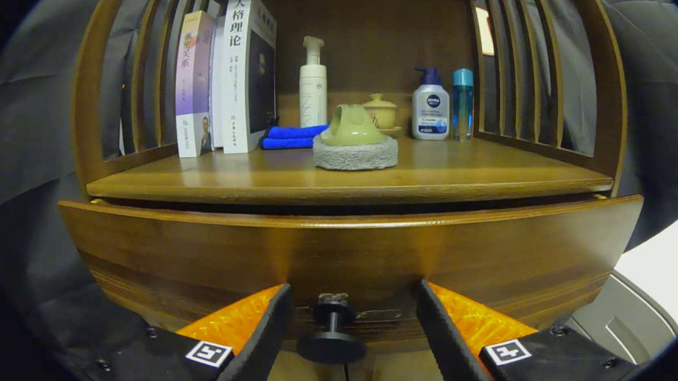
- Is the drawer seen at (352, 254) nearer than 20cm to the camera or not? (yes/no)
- yes
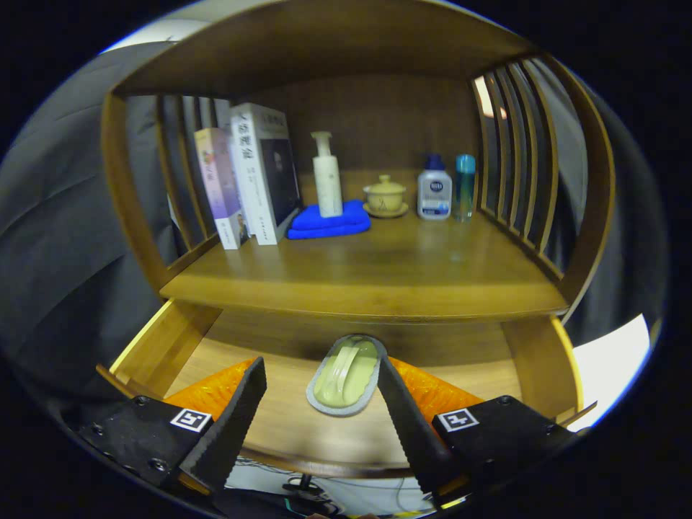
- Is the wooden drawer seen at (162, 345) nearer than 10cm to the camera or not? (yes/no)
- no
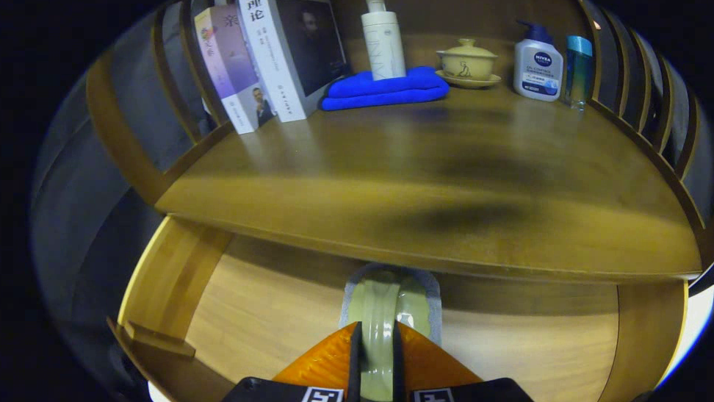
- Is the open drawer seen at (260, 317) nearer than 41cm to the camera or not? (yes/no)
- yes
